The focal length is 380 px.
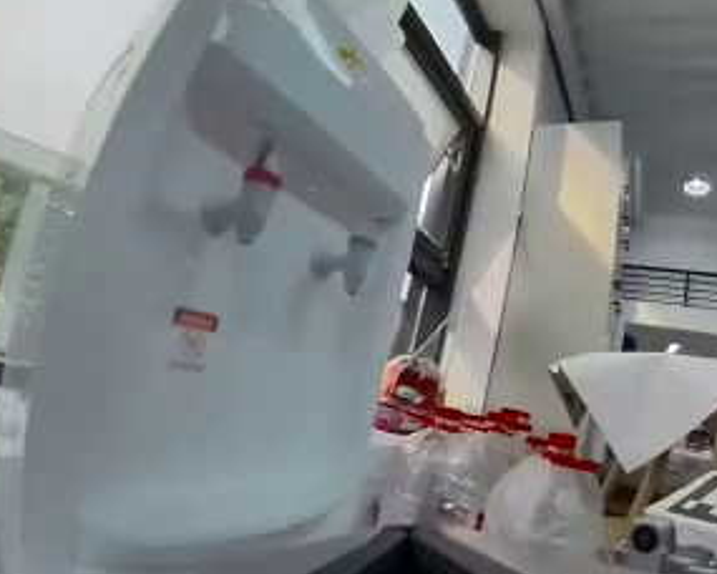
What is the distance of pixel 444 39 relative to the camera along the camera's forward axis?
71.81 inches

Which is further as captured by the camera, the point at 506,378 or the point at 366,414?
the point at 506,378

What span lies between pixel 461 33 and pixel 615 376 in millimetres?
2078

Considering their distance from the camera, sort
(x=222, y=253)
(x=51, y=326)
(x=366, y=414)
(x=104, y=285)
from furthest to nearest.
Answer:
(x=366, y=414) → (x=222, y=253) → (x=104, y=285) → (x=51, y=326)

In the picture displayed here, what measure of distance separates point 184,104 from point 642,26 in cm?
286.8

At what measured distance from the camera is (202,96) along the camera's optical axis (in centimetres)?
23.6

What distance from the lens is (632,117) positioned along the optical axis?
2.522m

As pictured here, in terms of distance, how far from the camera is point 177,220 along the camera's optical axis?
9.67 inches

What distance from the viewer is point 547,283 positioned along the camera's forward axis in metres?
1.439

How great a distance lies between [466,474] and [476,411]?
2.006 ft

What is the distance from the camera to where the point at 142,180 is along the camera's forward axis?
210 millimetres

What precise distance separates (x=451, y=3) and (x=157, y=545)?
2.442m

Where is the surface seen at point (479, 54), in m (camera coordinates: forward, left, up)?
(2.021, -0.657, 1.371)

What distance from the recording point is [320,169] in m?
0.316

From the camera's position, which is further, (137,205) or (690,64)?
(690,64)

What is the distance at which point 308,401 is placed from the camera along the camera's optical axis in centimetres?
33.9

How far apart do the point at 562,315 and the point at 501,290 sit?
28.2 cm

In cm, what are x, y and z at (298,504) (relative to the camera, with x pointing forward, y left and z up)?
(26.8, 5.1, -16.8)

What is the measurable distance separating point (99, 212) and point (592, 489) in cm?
89.3

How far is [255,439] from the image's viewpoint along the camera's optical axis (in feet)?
0.969

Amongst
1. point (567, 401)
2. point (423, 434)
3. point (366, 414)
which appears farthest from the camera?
point (567, 401)

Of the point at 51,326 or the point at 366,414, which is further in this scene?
the point at 366,414

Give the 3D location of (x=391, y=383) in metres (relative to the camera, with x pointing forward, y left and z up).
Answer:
(1.240, -0.107, -0.323)
